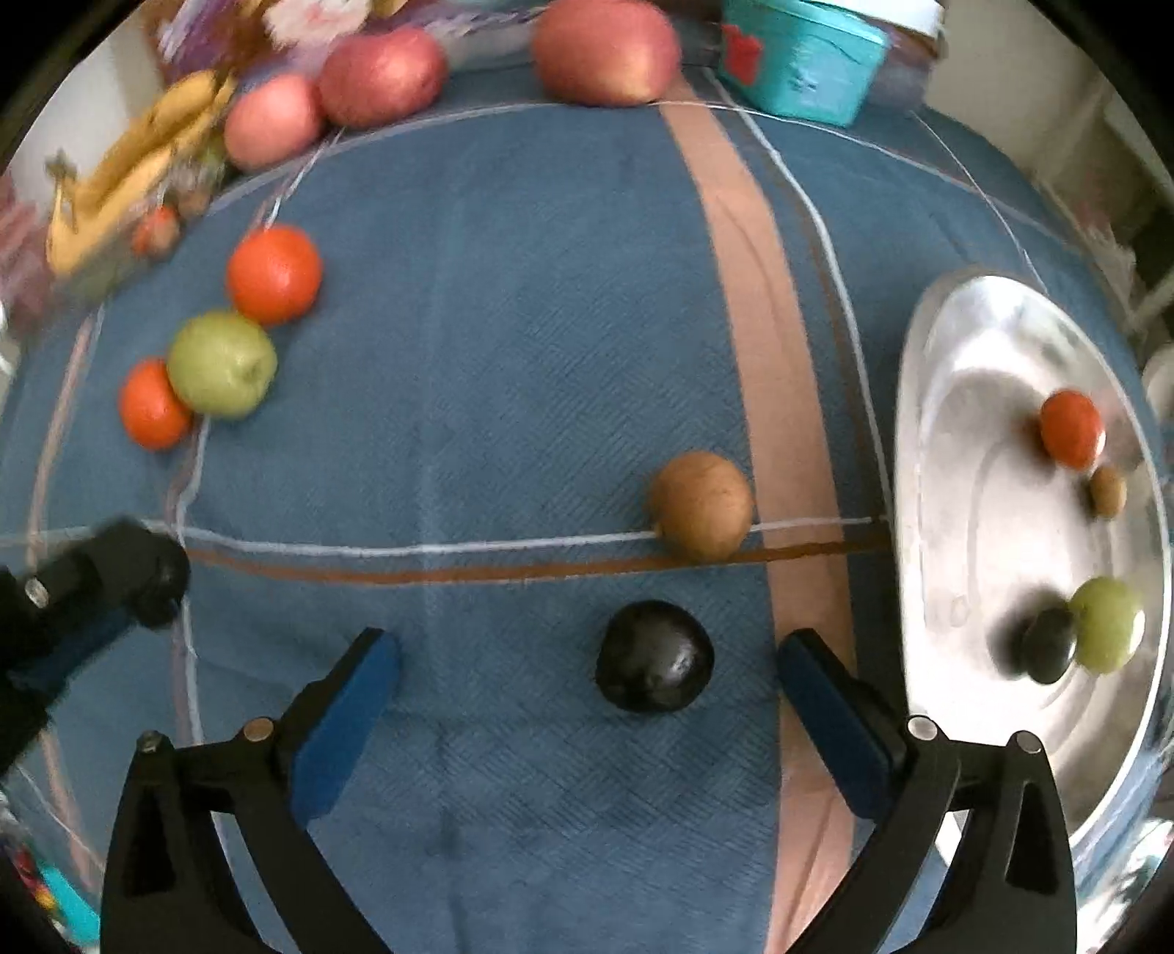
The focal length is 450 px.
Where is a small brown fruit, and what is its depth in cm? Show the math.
Location: (698, 501)
Edge pixels: (664, 467), (740, 543)
Apparent size = √((740 − 664)² + (543 − 467)²) = 107 px
Physical size ≈ 2.5 cm
Distance = focal length × physical size / apparent size = 450 × 2.5 / 107 = 10.5 cm
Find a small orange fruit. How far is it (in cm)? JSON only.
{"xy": [275, 266], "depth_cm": 11.2}
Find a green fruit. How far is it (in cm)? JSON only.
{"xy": [221, 359], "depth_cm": 10.4}
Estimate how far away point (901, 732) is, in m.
0.061
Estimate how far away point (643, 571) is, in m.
0.113
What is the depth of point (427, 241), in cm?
13.9
